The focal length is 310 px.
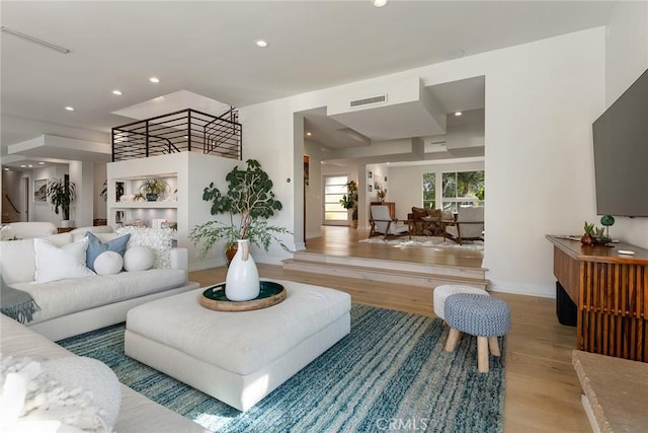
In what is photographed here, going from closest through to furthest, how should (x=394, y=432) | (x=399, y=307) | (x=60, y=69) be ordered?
(x=394, y=432)
(x=399, y=307)
(x=60, y=69)

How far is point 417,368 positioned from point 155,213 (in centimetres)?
561

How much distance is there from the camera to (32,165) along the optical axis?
10.5m

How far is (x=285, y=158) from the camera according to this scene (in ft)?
18.4

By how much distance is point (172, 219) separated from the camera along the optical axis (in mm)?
5699

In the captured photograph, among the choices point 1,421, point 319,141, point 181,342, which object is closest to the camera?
point 1,421

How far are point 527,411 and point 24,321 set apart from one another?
3.18m

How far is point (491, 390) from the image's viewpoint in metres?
1.76

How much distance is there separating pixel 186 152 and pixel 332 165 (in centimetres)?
825

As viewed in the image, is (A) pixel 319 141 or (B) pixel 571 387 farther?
(A) pixel 319 141

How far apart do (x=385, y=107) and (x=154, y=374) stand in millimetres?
4140

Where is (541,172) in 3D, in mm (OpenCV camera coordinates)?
(2571, -515, 3633)

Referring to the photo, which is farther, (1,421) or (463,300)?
(463,300)

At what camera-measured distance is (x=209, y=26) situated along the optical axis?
10.9 ft

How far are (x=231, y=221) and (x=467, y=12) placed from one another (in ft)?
15.4

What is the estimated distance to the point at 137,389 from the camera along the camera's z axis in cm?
174

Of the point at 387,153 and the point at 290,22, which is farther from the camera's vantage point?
the point at 387,153

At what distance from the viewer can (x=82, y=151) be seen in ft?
25.4

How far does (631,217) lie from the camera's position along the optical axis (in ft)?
8.02

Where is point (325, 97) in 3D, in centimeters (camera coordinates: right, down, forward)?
(3, -198, 513)

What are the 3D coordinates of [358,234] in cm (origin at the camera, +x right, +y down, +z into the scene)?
(104, 54, 910)

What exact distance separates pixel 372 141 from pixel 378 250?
155 inches

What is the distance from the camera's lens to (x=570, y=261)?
91.4 inches
